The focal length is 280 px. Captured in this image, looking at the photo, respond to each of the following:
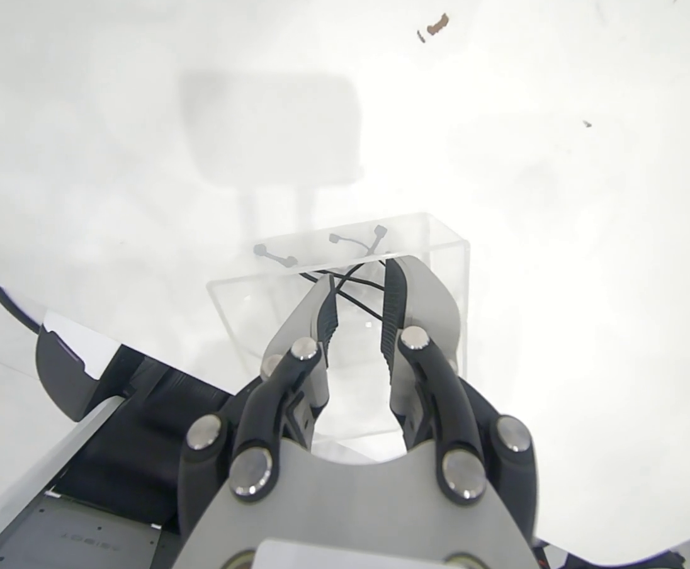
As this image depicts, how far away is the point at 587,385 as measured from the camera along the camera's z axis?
184mm

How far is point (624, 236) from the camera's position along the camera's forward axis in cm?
13.6

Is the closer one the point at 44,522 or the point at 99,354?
the point at 44,522

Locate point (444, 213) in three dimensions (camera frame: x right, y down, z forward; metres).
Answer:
(0.048, -0.034, 0.132)

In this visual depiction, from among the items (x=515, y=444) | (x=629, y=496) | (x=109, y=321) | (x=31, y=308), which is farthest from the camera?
(x=31, y=308)

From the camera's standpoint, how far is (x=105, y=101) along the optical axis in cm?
11.3

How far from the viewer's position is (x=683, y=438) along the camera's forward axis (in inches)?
8.34

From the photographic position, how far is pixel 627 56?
10.1cm

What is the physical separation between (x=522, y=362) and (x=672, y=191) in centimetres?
11.6

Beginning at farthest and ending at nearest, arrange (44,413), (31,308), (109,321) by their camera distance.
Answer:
1. (44,413)
2. (31,308)
3. (109,321)

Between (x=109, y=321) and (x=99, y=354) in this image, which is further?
(x=99, y=354)

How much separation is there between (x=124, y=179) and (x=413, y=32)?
13.3cm

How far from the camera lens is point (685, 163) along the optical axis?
0.119m

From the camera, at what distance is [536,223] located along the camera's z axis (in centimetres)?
13.3

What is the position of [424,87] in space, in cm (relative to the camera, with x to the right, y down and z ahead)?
(3.2, -8.0, 10.8)

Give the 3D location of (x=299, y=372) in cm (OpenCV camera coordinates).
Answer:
(-1.3, 2.5, 8.1)

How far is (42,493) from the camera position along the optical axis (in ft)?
1.090

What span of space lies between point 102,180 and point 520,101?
0.595ft

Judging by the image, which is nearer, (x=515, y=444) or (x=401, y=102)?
(x=515, y=444)

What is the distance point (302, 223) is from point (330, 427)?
14.5 centimetres

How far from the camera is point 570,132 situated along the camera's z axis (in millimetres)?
114

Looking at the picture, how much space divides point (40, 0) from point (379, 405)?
0.792ft

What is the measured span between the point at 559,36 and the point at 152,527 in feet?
2.439
